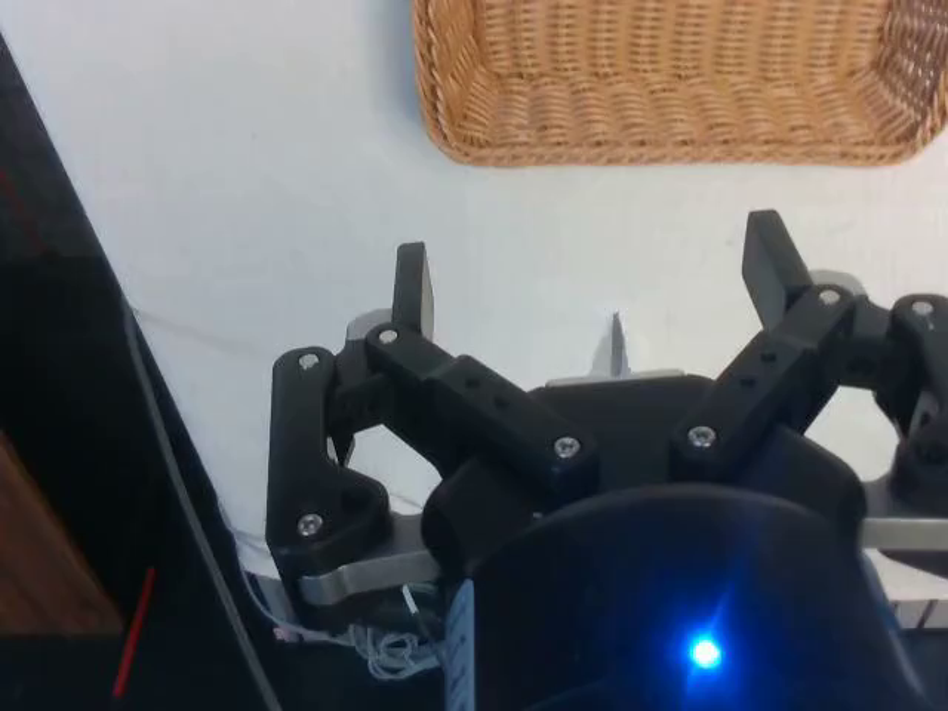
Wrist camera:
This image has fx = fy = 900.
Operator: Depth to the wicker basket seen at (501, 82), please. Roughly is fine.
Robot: Close to 55 cm.
